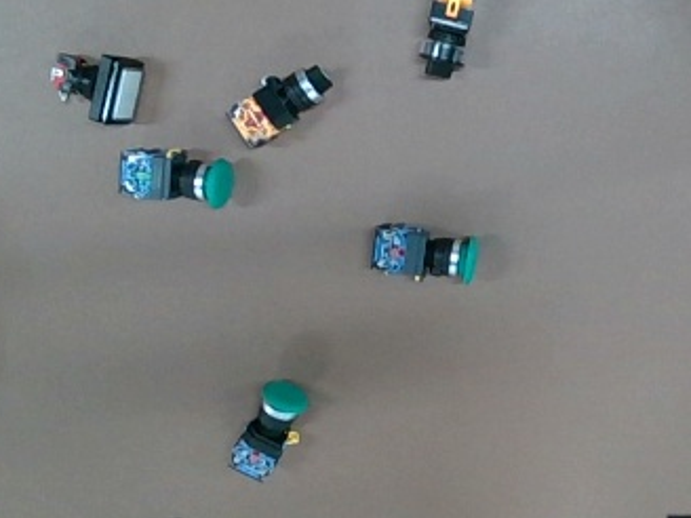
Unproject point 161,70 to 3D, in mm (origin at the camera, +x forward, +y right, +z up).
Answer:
(652, -139, 145)

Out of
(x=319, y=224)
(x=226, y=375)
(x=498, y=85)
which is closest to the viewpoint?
(x=498, y=85)

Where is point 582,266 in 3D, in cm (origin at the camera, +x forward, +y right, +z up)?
(62.4, 18.6, -0.6)

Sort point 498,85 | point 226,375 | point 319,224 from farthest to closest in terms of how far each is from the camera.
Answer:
point 226,375 > point 319,224 > point 498,85

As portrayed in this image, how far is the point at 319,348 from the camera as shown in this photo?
679 mm

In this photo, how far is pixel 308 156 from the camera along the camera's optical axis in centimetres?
64.6

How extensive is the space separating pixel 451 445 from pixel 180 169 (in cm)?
30.9

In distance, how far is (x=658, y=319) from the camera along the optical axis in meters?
0.622

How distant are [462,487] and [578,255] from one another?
221mm

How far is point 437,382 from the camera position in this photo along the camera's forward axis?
66.8cm

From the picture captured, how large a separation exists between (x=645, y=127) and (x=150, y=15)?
0.386m

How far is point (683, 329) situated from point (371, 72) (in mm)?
318

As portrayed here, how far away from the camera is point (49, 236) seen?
2.295ft

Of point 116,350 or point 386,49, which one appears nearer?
point 386,49

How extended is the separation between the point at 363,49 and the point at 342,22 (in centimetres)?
2.5

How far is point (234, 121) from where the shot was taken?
625 mm

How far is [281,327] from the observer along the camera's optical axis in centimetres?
68.1

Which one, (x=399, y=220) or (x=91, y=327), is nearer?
(x=399, y=220)

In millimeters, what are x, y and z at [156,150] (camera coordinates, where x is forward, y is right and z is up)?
(650, -141, 83)

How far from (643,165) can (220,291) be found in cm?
35.1

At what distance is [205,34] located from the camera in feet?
2.097

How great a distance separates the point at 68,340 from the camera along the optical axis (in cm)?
71.7

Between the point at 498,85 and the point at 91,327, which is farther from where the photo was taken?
the point at 91,327
